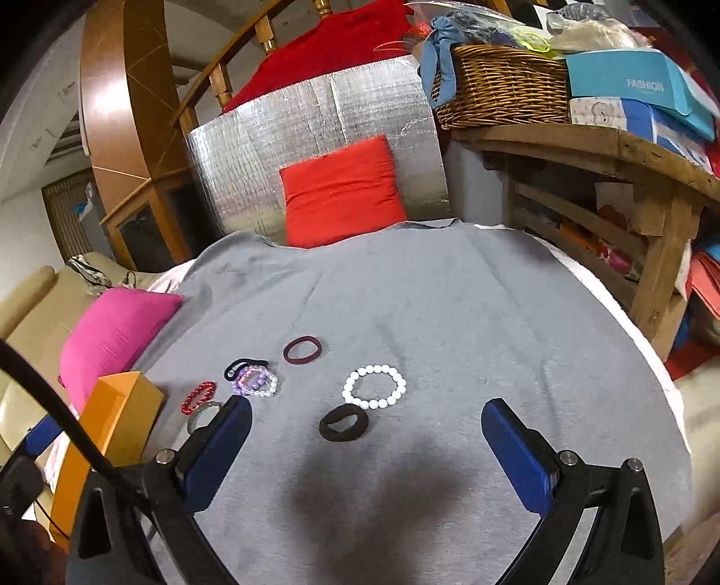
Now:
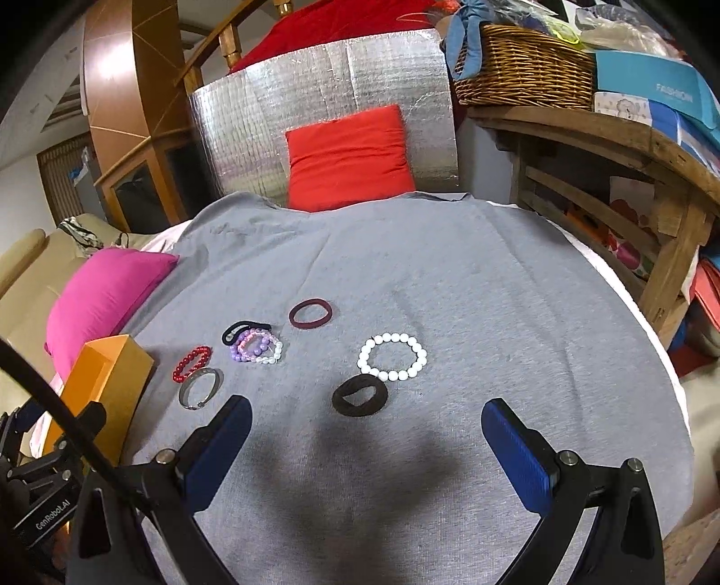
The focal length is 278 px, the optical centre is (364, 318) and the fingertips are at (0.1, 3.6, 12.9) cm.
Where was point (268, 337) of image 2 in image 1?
[264, 373]
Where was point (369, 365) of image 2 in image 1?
[352, 395]
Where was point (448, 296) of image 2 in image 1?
[430, 325]
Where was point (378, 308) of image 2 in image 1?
[364, 342]
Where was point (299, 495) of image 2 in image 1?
[291, 511]
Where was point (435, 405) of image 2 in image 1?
[412, 430]
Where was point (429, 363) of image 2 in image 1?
[408, 391]
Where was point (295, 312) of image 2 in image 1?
[289, 348]
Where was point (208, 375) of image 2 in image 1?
[213, 408]
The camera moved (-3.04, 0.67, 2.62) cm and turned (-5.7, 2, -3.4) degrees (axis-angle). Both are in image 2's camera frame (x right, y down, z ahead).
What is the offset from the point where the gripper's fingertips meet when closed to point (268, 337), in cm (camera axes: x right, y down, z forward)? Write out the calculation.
Match in image 1: (264, 373)
Lens distortion: too large to triangulate
Depth ≈ 31.9 cm
Right of the camera ≈ -11.5 cm
Down from the camera ≈ 2.4 cm
Offset = (right, down, depth) - fingertips = (-11.5, 2.4, 31.9) - (0.1, 3.6, 12.9) = (-11.6, -1.2, 19.0) cm
If I closed now, would that point be between the fingertips? no
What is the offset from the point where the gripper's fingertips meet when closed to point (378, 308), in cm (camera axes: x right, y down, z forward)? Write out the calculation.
Match in image 1: (364, 342)
Lens distortion: small
Corrected for the turn = (364, 342) rotated by (5.7, -2, 3.4) degrees = (354, 314)
Parallax in x = 354 - 378 = -24 px
Pixels from centre = 354 - 364 = -10 px
Depth = (focal length * move right - pixels from centre * move ahead) / parallax = (278 * (-3.04) - (-10) * 2.62) / (-24) = (-845.12 - (-26.2)) / (-24) = -818.92 / (-24) = 34.1 cm
Right of the camera = (x - centre x) * depth / focal length = (378 - 364) * 34.1 / 278 = 1.7 cm
Down from the camera = (y - centre y) * depth / focal length = (308 - 318) * 34.1 / 278 = -1.2 cm
Offset = (right, down, depth) - fingertips = (1.7, -1.2, 34.1) - (0.1, 3.6, 12.9) = (1.6, -4.8, 21.2) cm
If I closed now, would that point be between the fingertips? no
